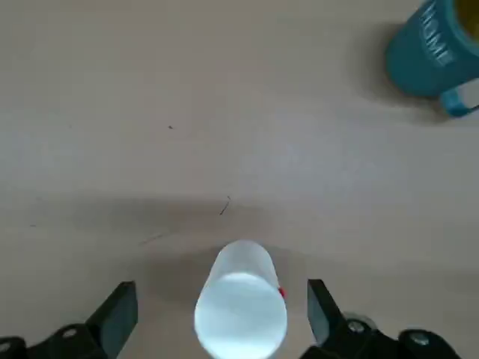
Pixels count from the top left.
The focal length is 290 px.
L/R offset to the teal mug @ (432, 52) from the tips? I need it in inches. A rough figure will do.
6 inches right
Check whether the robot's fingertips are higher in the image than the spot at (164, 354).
yes
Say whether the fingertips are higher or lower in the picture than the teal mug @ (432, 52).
lower
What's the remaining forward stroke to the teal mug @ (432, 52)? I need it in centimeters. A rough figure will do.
8 centimeters
